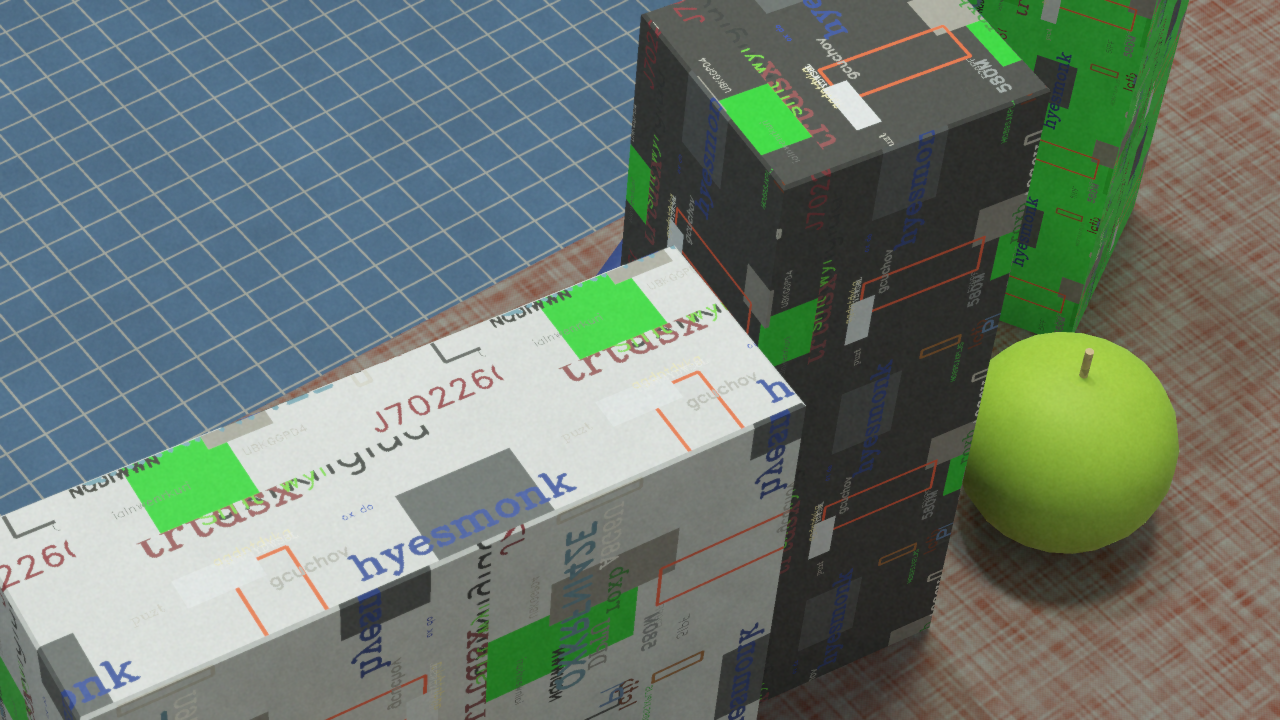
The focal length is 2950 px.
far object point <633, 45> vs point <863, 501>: point <633, 45>
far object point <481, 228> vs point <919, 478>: point <481, 228>
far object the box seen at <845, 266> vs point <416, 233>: point <416, 233>
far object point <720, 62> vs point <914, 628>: point <914, 628>
